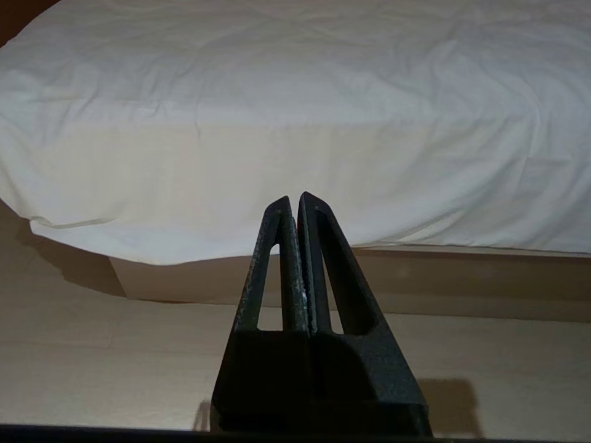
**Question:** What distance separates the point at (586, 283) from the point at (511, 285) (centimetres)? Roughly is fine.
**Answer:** approx. 14 cm

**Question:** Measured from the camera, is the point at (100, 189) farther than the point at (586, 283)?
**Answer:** no

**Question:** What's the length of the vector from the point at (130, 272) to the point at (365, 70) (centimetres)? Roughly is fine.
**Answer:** approx. 65 cm

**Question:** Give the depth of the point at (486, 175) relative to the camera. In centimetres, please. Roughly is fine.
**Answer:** approx. 58 cm

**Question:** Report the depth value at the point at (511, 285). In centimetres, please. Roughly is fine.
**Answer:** approx. 87 cm

